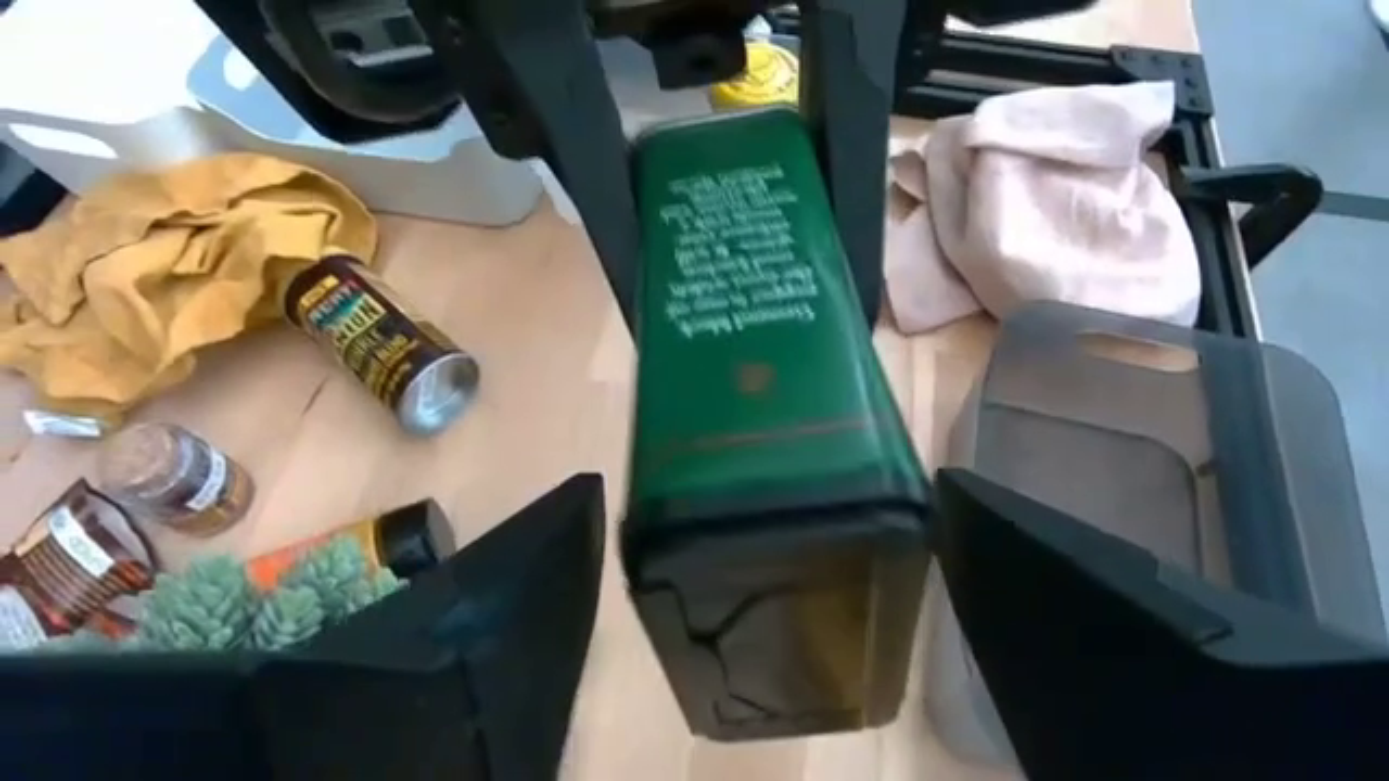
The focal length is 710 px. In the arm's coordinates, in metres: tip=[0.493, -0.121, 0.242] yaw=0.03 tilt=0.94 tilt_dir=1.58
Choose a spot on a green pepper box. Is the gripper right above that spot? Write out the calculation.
Green pepper box: at (773, 523)
Spot straight below the gripper: (757, 512)
Offset right in the image: about -0.003 m
Offset up in the image: about -0.017 m
Image right, in the arm's axes = (cos(yaw), sin(yaw)) = (cos(0.03), sin(0.03)) = (1.000, 0.030)
Image up, in the arm's axes = (-sin(yaw), cos(yaw)) = (-0.030, 1.000)
Move = offset right * image right + offset up * image up = -0.003 * (1.000, 0.030) + (-0.017) * (-0.030, 1.000) = (-0.002, -0.017) m
New position = tip + move = (0.493, -0.121) + (-0.002, -0.017) = (0.491, -0.138) m
Distance to move = sqrt((-0.002)^2 + (-0.017)^2) = 0.017 m
Lined up (within 0.02 m)? 0.017 < 0.02, so yes
